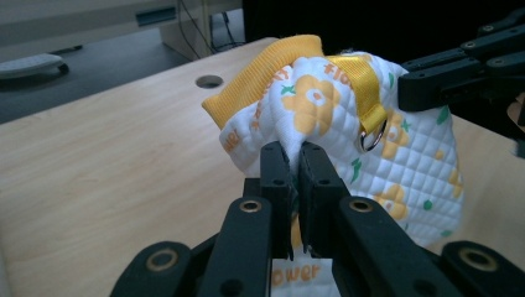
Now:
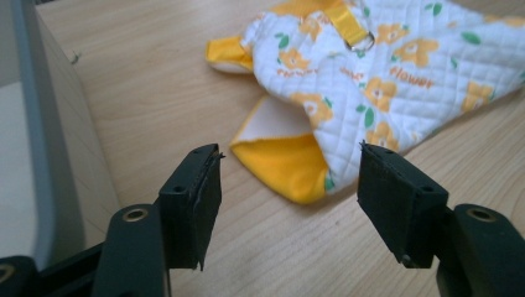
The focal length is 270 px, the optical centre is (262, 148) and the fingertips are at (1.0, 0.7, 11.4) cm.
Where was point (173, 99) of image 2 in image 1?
[88, 231]
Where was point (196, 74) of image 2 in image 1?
[112, 204]
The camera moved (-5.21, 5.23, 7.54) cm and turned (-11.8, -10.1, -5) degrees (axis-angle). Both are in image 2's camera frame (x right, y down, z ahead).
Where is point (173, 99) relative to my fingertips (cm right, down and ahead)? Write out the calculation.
Same point in image 1: (88, 231)
Lens distortion: small
With the camera's turn undone = (88, 231) rotated by (11.8, 10.1, 5) degrees = (150, 157)
Parallax in y = 157 - 99 = 58 px
Pixels from centre = 157 - 148 = 9 px
Depth = (focal length * move down - pixels from centre * move ahead) / parallax = (270 * 5.23 - 9 * 7.54) / 58 = (1412.1 - 67.86) / 58 = 1344.24 / 58 = 23.2 cm
Right of the camera = (x - centre x) * depth / focal length = (173 - 262) * 23.2 / 270 = -7.6 cm
Down from the camera = (y - centre y) * depth / focal length = (99 - 148) * 23.2 / 270 = -4.2 cm
From the fingertips = (right, down, depth) - fingertips = (-7.6, -4.2, 23.2) - (1.0, 0.7, 11.4) = (-8.6, -4.9, 11.8) cm
Would closing now pinch that exact spot? no
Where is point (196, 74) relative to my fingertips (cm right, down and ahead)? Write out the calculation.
Same point in image 1: (112, 204)
Lens distortion: small
With the camera's turn undone = (112, 204) rotated by (11.8, 10.1, 5) degrees = (170, 135)
Parallax in y = 135 - 74 = 61 px
Pixels from centre = 135 - 148 = -13 px
Depth = (focal length * move down - pixels from centre * move ahead) / parallax = (270 * 5.23 - (-13) * 7.54) / 61 = (1412.1 - (-98.02)) / 61 = 1510.12 / 61 = 24.8 cm
Right of the camera = (x - centre x) * depth / focal length = (196 - 262) * 24.8 / 270 = -6.1 cm
Down from the camera = (y - centre y) * depth / focal length = (74 - 148) * 24.8 / 270 = -6.8 cm
From the fingertips = (right, down, depth) - fingertips = (-6.1, -6.8, 24.8) - (1.0, 0.7, 11.4) = (-7.1, -7.5, 13.4) cm
Would closing now pinch that exact spot? no
